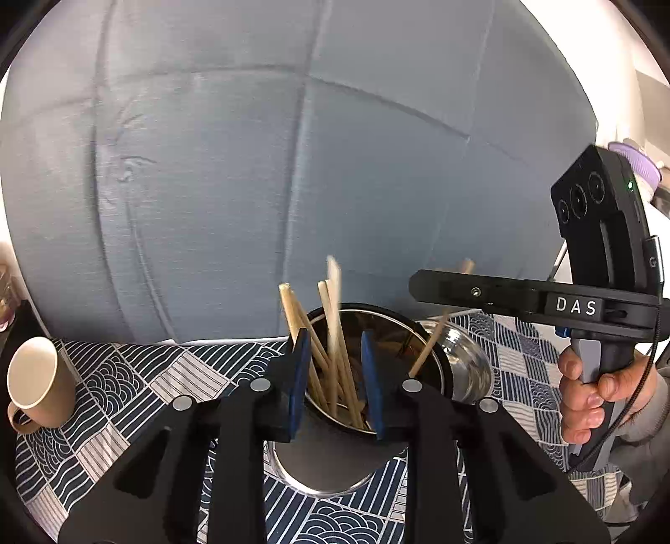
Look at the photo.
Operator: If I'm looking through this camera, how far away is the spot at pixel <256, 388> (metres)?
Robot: About 0.08 metres
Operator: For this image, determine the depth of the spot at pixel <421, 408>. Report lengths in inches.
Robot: About 3 inches
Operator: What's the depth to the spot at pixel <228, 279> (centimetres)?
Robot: About 26 centimetres
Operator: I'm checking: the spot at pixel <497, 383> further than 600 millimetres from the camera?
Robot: No
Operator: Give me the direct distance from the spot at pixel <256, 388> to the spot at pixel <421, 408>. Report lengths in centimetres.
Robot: About 5 centimetres
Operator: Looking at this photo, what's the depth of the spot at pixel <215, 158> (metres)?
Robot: About 0.19 metres
